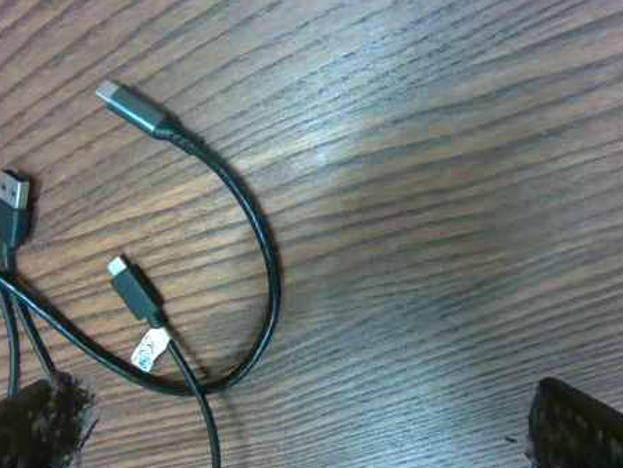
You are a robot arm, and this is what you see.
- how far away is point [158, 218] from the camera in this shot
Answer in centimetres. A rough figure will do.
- approx. 18 cm
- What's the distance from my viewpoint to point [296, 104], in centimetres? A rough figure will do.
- approx. 16 cm
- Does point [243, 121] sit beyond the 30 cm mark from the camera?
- nope
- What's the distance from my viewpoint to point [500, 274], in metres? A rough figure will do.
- approx. 0.16 m
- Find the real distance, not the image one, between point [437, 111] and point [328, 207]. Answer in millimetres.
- approx. 51 mm
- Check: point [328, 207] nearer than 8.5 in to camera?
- yep
